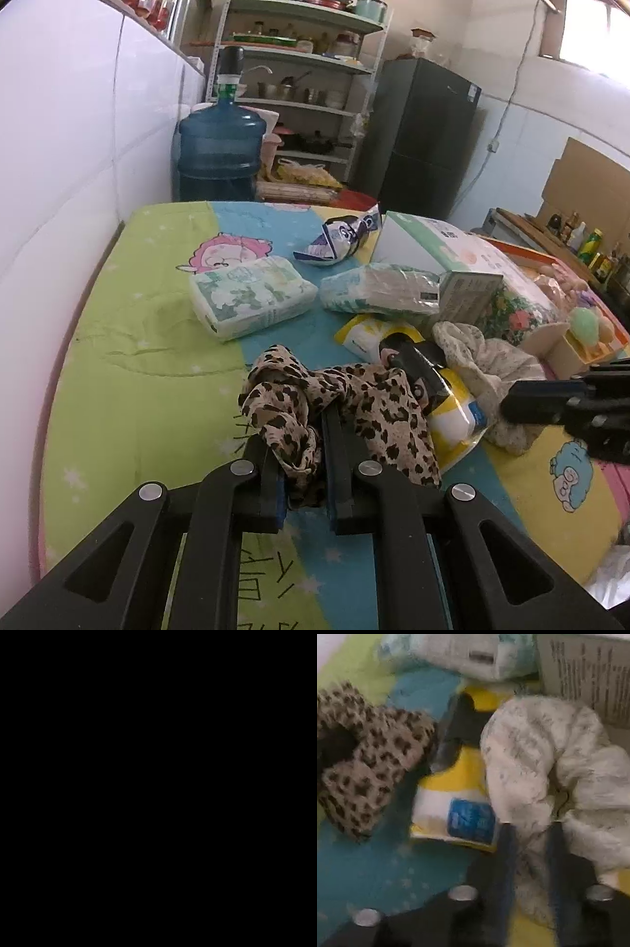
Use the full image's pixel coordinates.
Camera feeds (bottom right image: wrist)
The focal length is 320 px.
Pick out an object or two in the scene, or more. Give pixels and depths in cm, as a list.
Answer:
- yellow packet [456, 810]: 14.4 cm

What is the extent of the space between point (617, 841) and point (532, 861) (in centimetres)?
3.6

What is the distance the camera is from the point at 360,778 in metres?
0.165

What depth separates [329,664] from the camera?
0.964 feet

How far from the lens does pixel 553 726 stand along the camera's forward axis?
0.139 metres

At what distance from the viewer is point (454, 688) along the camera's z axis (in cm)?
21.4

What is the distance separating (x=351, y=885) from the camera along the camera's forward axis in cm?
17.9

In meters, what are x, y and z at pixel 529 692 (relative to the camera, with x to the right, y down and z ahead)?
(0.028, -0.050, 0.155)

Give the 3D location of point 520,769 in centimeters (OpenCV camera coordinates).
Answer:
(2.0, -0.9, 13.5)

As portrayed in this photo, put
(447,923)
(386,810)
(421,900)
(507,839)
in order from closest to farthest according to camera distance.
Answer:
(447,923), (507,839), (421,900), (386,810)

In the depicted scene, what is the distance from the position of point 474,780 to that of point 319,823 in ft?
0.425

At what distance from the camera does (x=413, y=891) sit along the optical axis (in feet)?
0.542

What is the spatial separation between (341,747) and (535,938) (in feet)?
0.471

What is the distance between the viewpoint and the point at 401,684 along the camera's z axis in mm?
235

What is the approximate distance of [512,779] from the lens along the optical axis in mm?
133

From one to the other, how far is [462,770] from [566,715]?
57mm

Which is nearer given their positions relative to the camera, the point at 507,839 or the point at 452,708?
the point at 507,839

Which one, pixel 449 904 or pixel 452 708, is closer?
pixel 449 904
